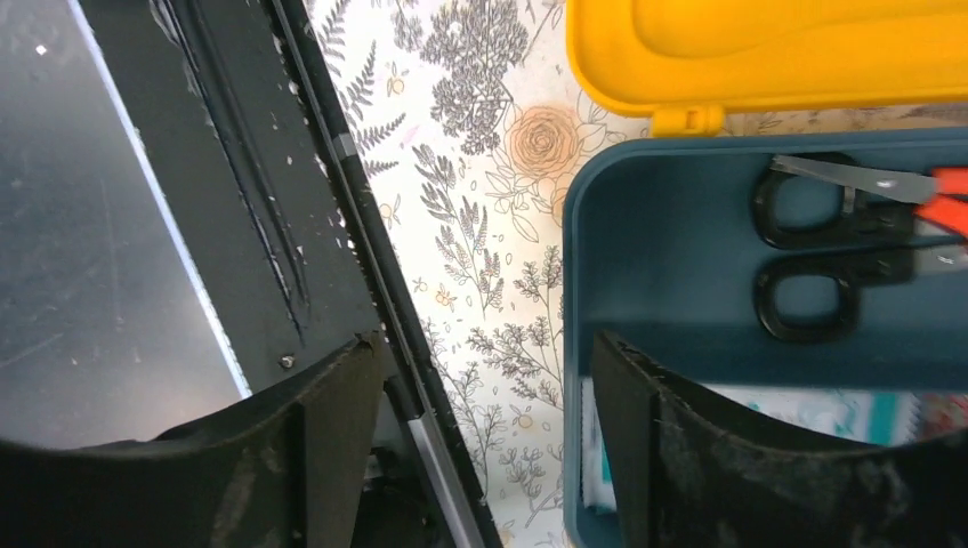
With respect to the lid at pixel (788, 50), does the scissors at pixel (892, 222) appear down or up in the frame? down
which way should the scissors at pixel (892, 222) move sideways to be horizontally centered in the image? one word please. left
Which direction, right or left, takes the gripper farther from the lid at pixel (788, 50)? left
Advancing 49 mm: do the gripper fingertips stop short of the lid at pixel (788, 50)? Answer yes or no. Yes
